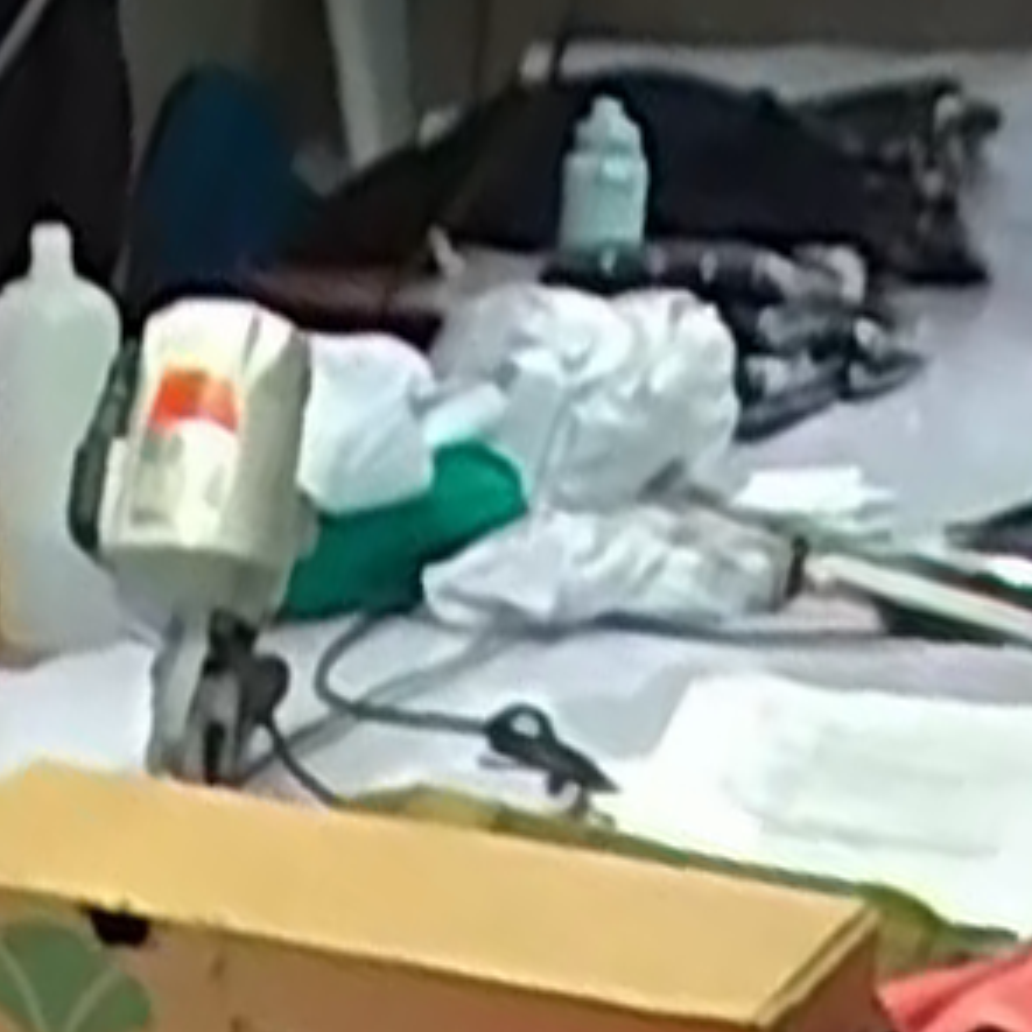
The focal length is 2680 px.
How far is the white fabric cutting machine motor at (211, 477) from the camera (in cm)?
125.8
